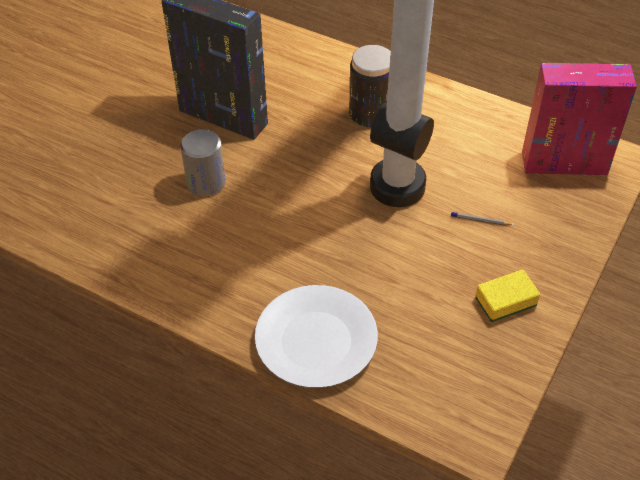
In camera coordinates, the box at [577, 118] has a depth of 1.7 m.
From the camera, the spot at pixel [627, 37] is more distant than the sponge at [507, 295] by 1.9 m.
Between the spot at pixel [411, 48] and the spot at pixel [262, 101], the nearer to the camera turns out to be the spot at pixel [411, 48].
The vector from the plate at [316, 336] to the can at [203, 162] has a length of 0.4 m.
